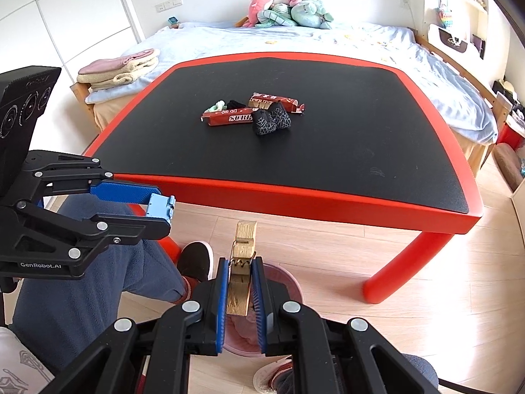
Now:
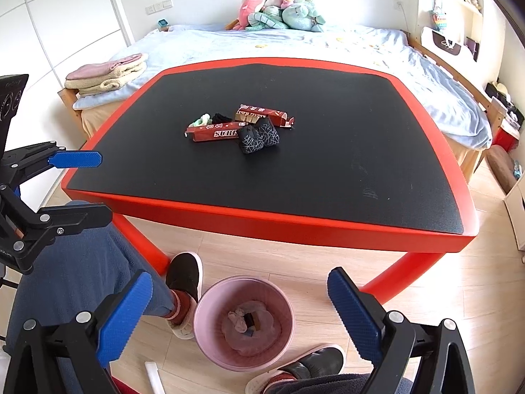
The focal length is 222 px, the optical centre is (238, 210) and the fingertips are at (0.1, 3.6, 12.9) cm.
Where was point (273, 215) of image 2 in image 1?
[287, 189]
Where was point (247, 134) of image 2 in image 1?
[261, 116]
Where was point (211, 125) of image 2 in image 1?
[226, 110]
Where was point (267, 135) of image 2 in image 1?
[279, 119]
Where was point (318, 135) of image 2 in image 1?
[327, 121]
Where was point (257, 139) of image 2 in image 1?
[271, 122]
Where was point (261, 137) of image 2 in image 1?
[274, 120]
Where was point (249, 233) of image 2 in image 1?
[265, 208]
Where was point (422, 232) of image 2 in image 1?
[428, 208]
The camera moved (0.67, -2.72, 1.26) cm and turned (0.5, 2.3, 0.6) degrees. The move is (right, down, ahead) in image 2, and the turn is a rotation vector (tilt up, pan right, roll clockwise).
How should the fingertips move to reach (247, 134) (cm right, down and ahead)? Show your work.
Same point in image 1: (261, 116)
Lens distortion: too large to triangulate
Depth by eye ≈ 25.9 cm
Right of the camera ≈ 1.2 cm
Down from the camera ≈ -9.3 cm
Offset = (right, down, depth) - fingertips = (1.2, -9.3, 25.9) - (0.1, 3.6, 12.9) = (1.1, -12.9, 13.0) cm
Would the fingertips close on that exact spot? no
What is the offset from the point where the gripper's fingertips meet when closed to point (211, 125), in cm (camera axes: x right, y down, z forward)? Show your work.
Same point in image 1: (226, 110)
Lens distortion: too large to triangulate
Depth by eye ≈ 31.5 cm
Right of the camera ≈ -4.0 cm
Down from the camera ≈ -12.8 cm
Offset = (right, down, depth) - fingertips = (-4.0, -12.8, 31.5) - (0.1, 3.6, 12.9) = (-4.1, -16.4, 18.6) cm
Would the fingertips close on that exact spot? no
